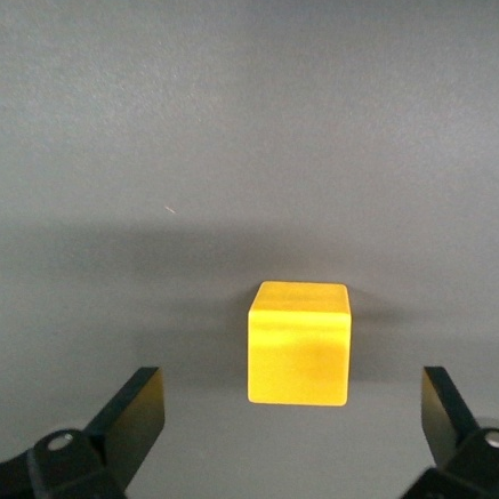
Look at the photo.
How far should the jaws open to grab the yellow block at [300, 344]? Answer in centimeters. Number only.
5.0
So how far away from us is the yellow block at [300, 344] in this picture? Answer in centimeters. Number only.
21.2
